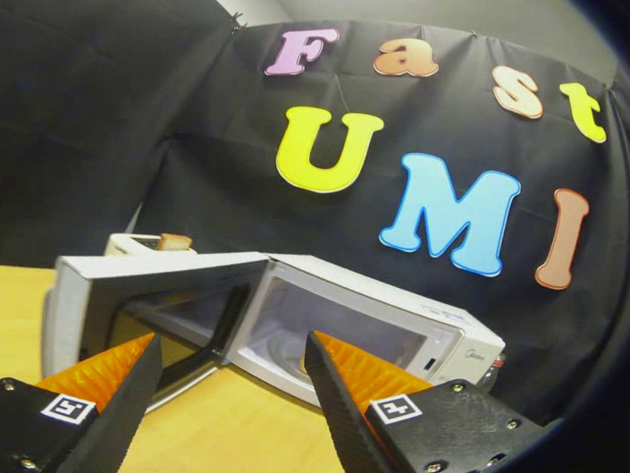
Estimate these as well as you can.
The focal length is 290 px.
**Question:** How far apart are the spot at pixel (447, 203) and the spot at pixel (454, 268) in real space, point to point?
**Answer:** Around 17.2 centimeters.

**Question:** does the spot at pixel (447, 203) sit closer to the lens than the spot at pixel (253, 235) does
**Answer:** Yep.

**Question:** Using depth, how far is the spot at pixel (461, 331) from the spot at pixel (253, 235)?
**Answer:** Around 62.3 centimeters.

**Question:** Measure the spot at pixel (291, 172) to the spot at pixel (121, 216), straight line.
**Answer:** Around 60.5 centimeters.

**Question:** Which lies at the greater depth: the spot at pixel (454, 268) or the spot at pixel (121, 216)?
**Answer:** The spot at pixel (121, 216).

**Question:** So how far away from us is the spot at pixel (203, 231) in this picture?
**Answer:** Around 84.9 centimeters.

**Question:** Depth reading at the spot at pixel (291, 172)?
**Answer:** Around 78.6 centimeters.

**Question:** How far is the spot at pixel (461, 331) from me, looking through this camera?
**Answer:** Around 31.2 centimeters.

